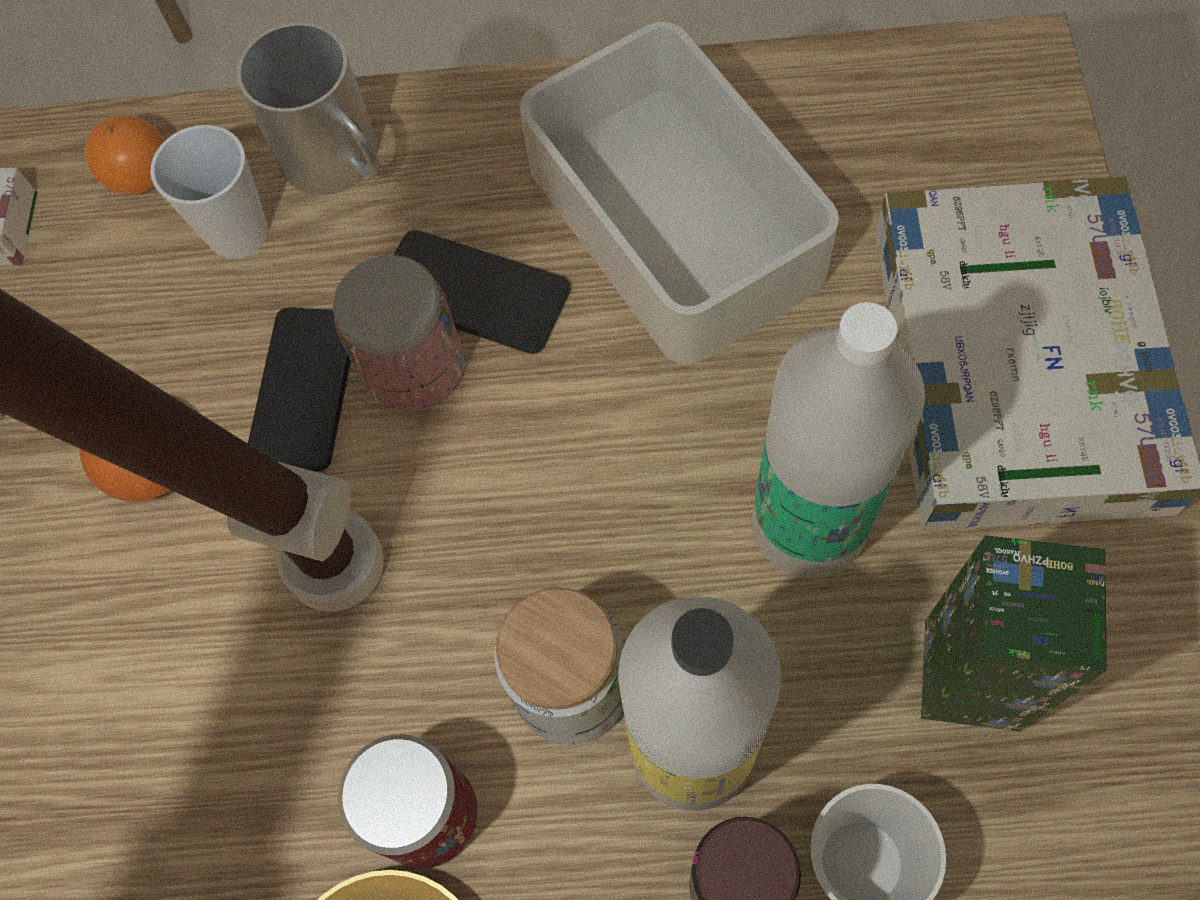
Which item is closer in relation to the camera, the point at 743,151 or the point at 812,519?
the point at 812,519

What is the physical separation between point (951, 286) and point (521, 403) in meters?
0.35

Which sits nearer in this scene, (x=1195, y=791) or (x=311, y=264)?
(x=1195, y=791)

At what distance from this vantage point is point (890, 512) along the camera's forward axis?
94.9cm

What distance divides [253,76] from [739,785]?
68.5 cm

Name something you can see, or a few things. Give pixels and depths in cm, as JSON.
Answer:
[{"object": "bin", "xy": [678, 191], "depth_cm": 106.9}, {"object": "cup", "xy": [204, 175], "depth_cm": 104.5}]

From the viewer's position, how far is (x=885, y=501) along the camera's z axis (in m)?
0.95

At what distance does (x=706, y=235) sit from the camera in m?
1.05

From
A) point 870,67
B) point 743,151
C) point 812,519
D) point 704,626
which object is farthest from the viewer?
point 870,67

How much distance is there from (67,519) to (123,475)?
9.3cm

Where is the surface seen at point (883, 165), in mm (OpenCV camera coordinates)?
(244, -245, 1071)

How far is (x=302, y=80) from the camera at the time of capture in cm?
107.8

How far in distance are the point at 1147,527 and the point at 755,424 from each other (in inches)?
11.90

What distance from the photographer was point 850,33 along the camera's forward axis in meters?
1.13

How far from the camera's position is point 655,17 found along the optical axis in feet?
6.41

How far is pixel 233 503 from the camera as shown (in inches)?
28.34

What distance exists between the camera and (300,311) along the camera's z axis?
1.04 metres

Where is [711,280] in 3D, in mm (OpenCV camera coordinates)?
(93, -141, 1033)
